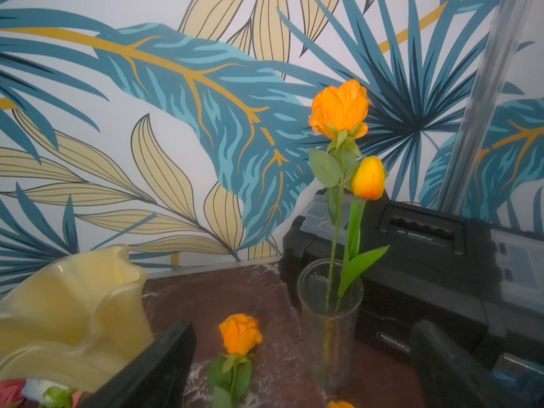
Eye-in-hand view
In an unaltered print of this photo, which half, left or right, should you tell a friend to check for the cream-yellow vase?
left

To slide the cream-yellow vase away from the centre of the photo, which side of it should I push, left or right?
right

